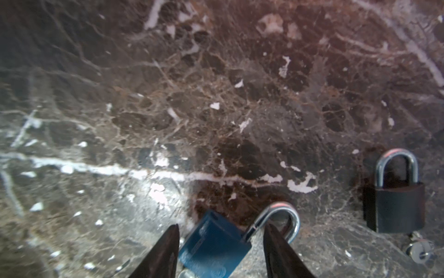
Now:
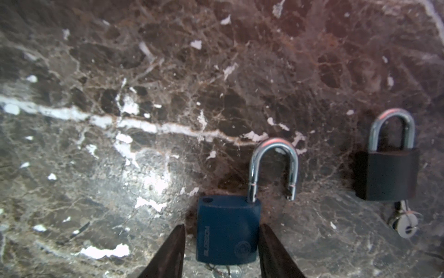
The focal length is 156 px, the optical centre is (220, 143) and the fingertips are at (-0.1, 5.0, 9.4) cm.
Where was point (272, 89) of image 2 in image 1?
[282, 137]
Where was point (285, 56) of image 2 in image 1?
[292, 108]
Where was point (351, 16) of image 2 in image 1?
[349, 70]
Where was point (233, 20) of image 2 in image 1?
[245, 83]
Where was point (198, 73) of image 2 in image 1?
[217, 129]
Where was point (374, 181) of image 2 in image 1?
[382, 216]
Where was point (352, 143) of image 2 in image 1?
[359, 178]
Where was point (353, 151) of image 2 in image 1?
[361, 186]
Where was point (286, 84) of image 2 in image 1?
[295, 132]
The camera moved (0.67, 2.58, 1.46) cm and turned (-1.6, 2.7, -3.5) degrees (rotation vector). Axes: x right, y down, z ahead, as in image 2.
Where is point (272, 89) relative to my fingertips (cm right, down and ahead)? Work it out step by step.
Match in image 1: (282, 137)
Lens distortion: small
With the camera's turn undone = (282, 137) rotated by (1.6, -2.7, 3.5) degrees = (274, 136)
Disparity in y = 136 − 89 = 47 px
Pixels from centre = 136 − 143 = -7 px
Depth = (focal length × move down − pixels from centre × move ahead) / disparity = (156 × 2.58 − (-7) × 1.46) / 47 = (402.48 − (-10.22)) / 47 = 412.7 / 47 = 8.8 cm
Right of the camera = (x − centre x) × depth / focal length = (272 − 220) × 8.8 / 156 = 2.9 cm
Down from the camera = (y − centre y) × depth / focal length = (89 − 143) × 8.8 / 156 = -3.0 cm
Offset = (right, down, depth) − fingertips = (2.9, -3.0, 8.8) − (-0.1, 5.0, 9.4) = (3.0, -8.0, -0.6) cm
Between the fingers? no
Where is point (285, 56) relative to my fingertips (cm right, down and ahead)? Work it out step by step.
Match in image 1: (292, 108)
Lens distortion: small
With the camera's turn undone = (292, 108) rotated by (1.6, -2.7, 3.5) degrees = (286, 108)
Disparity in y = 108 − 56 = 52 px
Pixels from centre = 108 − 143 = -35 px
Depth = (focal length × move down − pixels from centre × move ahead) / disparity = (156 × 2.58 − (-35) × 1.46) / 52 = (402.48 − (-51.1)) / 52 = 453.58 / 52 = 8.7 cm
Right of the camera ≈ 3.7 cm
Down from the camera ≈ -4.6 cm
Offset = (right, down, depth) − fingertips = (3.7, -4.6, 8.7) − (-0.1, 5.0, 9.4) = (3.8, -9.6, -0.7) cm
Between the fingers? no
